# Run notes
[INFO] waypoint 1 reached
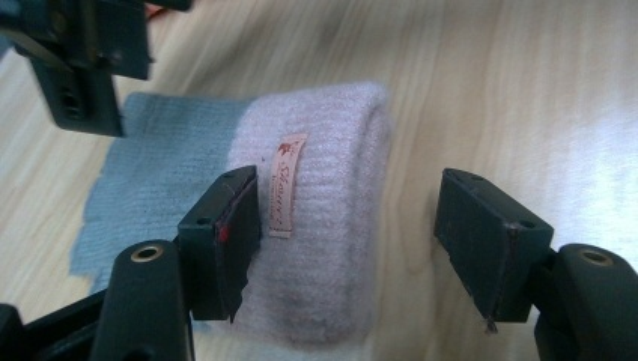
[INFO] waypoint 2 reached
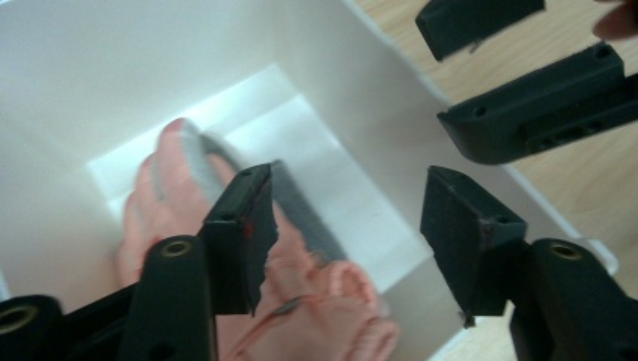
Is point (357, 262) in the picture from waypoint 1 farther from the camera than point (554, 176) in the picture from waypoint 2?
no

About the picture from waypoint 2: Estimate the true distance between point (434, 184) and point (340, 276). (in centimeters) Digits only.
11.5

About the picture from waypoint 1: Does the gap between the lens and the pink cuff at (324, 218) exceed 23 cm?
no

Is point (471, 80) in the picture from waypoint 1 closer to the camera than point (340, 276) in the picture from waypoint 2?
yes

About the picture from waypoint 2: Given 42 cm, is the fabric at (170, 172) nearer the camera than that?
yes

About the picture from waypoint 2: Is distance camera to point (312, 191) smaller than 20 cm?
no

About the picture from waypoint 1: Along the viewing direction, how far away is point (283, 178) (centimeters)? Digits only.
10.3

